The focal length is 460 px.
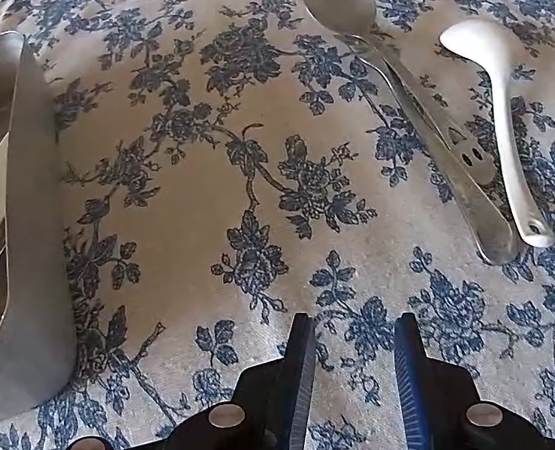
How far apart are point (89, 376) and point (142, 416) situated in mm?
31

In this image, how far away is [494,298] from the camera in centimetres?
17.5

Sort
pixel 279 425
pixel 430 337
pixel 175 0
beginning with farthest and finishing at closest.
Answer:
1. pixel 175 0
2. pixel 430 337
3. pixel 279 425

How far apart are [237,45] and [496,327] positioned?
220 millimetres

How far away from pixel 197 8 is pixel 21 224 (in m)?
0.214

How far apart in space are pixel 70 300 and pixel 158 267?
45mm

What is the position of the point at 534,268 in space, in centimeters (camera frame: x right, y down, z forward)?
(11.2, 2.0, 17.9)

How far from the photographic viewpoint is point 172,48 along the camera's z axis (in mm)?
285

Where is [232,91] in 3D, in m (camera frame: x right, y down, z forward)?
(-0.027, -0.075, 0.253)

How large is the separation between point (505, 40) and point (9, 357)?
11.30 inches

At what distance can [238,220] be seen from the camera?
0.208 meters

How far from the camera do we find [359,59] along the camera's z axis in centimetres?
25.9

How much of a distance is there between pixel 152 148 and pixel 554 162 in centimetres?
21.2

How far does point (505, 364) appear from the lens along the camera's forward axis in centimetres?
16.0

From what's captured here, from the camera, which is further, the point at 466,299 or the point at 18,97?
the point at 18,97

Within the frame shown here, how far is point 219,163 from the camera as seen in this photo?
22.7cm

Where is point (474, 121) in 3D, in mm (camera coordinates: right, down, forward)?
(104, -55, 226)

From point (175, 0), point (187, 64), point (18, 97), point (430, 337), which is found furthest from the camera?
point (175, 0)

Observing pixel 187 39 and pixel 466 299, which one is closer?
pixel 466 299

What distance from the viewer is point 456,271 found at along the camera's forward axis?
184 millimetres

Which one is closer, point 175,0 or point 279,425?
point 279,425

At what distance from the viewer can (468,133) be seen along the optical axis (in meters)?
0.222

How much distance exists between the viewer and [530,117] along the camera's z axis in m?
0.224
